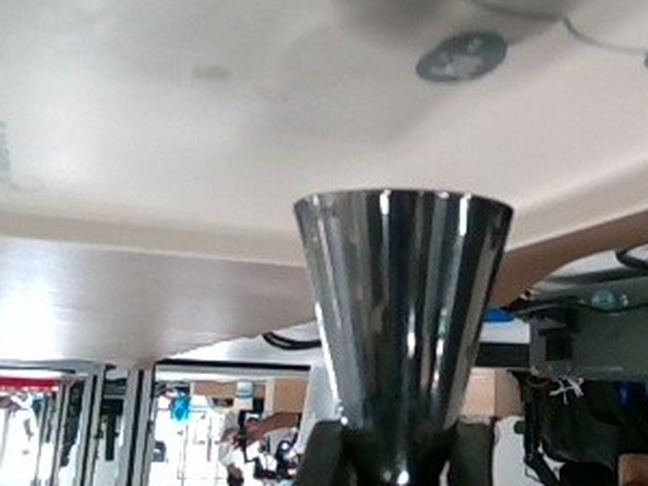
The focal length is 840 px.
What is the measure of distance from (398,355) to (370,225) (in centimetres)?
2.3

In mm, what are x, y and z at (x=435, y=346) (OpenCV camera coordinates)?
(19, 18, 144)

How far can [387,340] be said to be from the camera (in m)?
0.144

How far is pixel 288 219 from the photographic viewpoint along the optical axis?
0.334 m

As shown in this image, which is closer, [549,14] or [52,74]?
[549,14]

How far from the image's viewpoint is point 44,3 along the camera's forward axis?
0.157 metres

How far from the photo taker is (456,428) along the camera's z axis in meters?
0.150

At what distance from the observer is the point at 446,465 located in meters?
0.148

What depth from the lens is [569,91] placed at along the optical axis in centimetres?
18.1

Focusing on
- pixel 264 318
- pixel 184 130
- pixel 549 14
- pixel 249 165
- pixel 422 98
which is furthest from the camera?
pixel 264 318

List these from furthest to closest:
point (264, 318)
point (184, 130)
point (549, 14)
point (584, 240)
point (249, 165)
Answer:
point (264, 318) > point (584, 240) > point (249, 165) > point (184, 130) > point (549, 14)

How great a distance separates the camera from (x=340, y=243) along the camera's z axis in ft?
0.479

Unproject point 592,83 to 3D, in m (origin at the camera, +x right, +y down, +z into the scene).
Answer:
(0.058, -0.035, 0.174)

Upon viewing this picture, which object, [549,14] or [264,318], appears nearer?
[549,14]

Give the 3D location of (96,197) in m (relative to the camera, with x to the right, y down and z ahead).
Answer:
(-0.079, -0.017, 0.310)

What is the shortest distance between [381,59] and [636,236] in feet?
0.674

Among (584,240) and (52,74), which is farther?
(584,240)

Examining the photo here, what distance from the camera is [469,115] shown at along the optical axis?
7.89 inches

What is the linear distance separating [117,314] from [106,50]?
1.930 feet

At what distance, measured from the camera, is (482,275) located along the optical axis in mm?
147

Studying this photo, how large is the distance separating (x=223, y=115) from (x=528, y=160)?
8.6cm

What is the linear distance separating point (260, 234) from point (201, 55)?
0.182 metres

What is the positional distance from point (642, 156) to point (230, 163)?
0.394 ft
